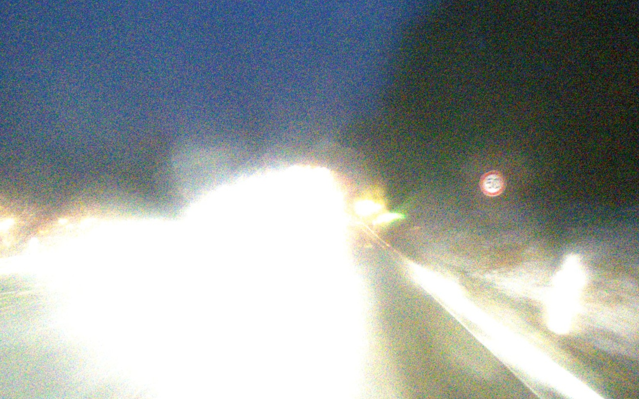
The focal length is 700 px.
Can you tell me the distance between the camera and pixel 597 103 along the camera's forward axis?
56.8 ft

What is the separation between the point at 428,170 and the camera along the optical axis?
17.3 metres

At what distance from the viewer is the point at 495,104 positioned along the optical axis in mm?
30584

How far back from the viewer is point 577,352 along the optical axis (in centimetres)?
751

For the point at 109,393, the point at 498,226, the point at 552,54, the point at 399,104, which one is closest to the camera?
the point at 109,393

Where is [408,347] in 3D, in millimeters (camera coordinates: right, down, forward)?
(1026, 1612, 7894)

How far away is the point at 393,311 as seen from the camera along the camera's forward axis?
11.4 meters

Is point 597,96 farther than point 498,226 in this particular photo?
No

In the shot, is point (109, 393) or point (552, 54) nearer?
point (109, 393)

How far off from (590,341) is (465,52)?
9.80 m

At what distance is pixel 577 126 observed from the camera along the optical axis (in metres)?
19.1

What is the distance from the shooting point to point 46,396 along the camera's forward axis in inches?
236

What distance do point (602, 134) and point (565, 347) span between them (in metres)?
10.9

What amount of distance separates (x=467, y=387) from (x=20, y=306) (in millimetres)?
8538

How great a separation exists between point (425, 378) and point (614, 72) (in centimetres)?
1131

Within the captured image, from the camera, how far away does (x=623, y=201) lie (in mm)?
15511

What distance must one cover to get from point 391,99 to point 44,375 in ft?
157

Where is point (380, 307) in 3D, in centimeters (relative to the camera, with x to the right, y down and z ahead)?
(102, 174, 1167)

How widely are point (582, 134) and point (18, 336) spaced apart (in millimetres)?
15612

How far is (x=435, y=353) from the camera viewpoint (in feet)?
25.5

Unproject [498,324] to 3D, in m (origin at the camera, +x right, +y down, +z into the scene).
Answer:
(2.45, 1.63, 9.38)

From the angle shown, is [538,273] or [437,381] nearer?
[437,381]

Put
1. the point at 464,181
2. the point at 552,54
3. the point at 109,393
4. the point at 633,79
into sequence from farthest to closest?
the point at 552,54 > the point at 464,181 > the point at 633,79 > the point at 109,393
